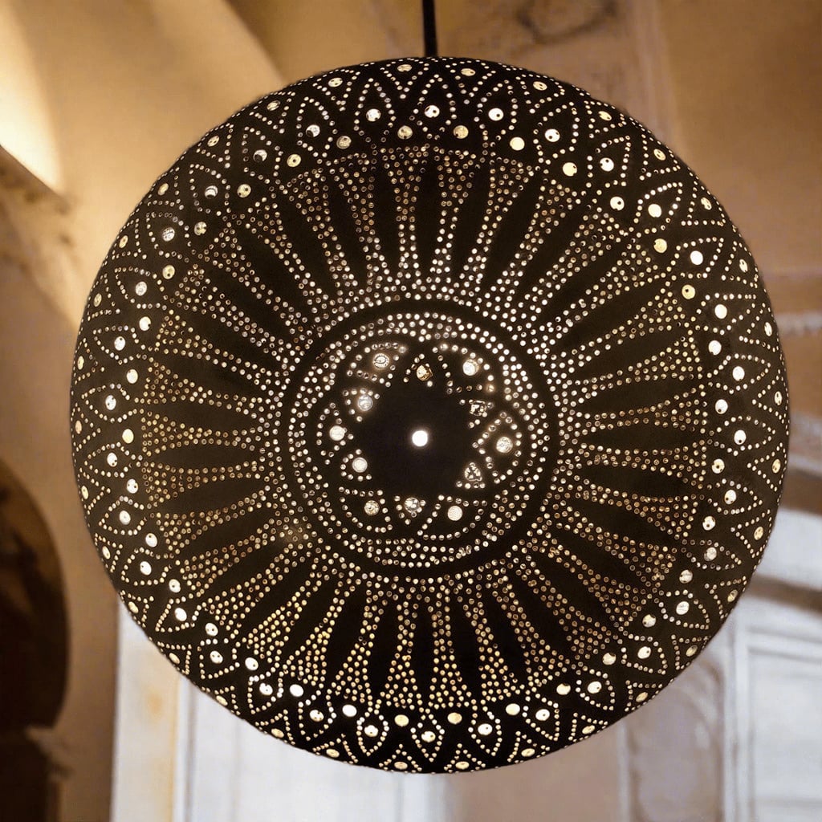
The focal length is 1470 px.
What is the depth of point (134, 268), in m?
0.98
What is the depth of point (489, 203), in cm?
91.7
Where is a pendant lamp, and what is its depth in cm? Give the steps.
Location: (432, 413)
Endpoints: (87, 309), (772, 521)
Span in pixels = sqrt((772 - 87)^2 + (521 - 309)^2) = 717 px
Real span: about 45.0 cm
Distance = focal length * real span / span in pixels = 1470 * 45.0 / 717 = 92.3 cm
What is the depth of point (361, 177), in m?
0.92
